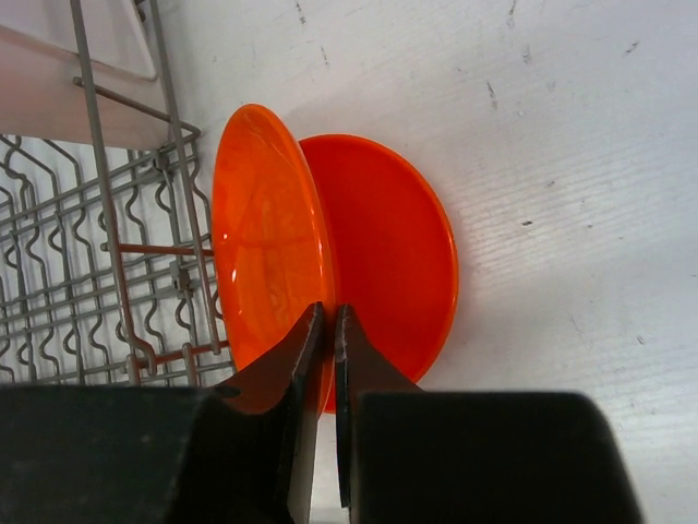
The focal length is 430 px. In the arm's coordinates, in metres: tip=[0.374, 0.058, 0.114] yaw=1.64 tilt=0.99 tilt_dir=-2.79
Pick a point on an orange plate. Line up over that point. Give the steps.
Orange plate: at (390, 237)
Spot straight below the gripper: (402, 306)
Offset right in the image ≈ -0.005 m
Offset up in the image ≈ 0.037 m
Image right, in the arm's axes = (cos(yaw), sin(yaw)) = (cos(1.64), sin(1.64)) = (-0.069, 0.998)
Image up, in the arm's axes = (-sin(yaw), cos(yaw)) = (-0.998, -0.069)
Move = offset right × image right + offset up × image up = -0.005 × (-0.069, 0.998) + 0.037 × (-0.998, -0.069) = (-0.037, -0.008) m
Target = tip + move = (0.374, 0.058) + (-0.037, -0.008) = (0.337, 0.050) m
Distance to move = √((-0.037)² + (-0.008)²) = 0.038 m
Already lined up (within 0.02 m)? 0.038 ≥ 0.02, so no
